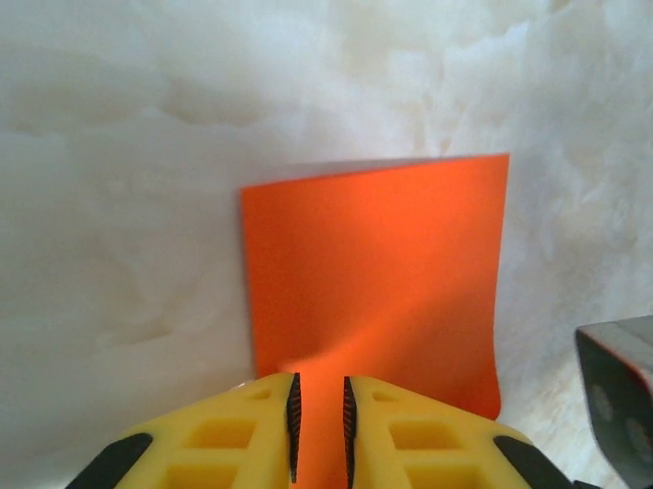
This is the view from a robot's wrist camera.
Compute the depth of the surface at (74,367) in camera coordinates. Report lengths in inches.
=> 3.0 inches
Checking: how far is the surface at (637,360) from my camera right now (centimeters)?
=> 10.3 centimeters
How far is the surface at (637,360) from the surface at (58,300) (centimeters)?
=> 13.4 centimeters
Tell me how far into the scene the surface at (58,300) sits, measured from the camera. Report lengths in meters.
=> 0.072 meters
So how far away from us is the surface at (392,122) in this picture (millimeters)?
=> 103 millimeters
